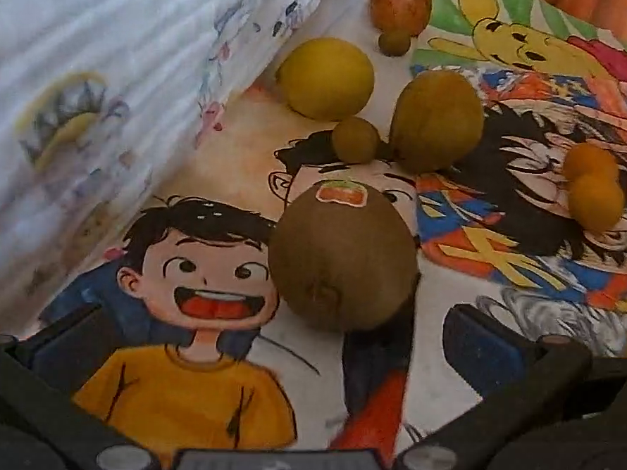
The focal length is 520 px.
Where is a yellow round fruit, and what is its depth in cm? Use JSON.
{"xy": [595, 199], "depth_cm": 24.6}
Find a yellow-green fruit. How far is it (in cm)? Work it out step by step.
Pixel: (325, 79)
Opposite edges: (307, 116), (345, 41)
Apparent size = √((345 - 307)² + (116 - 41)²) = 84 px
Physical size ≈ 5.5 cm
Depth = focal length · physical size / apparent size = 520 · 5.5 / 84 = 34.0 cm
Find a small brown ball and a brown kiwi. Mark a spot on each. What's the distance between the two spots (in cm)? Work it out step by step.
Small brown ball: at (356, 139), depth ≈ 29.0 cm
Brown kiwi: at (341, 247), depth ≈ 17.4 cm
Gap across the image ≈ 5.1 cm
Depth gap = 29.0 - 17.4 = 11.6 cm
Total distance = √(gap across the image² + depth gap²) = √(5.1² + 11.6²) = 12.7 cm
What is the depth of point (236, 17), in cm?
21.6
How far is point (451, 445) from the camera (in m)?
0.06
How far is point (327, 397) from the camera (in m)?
0.17
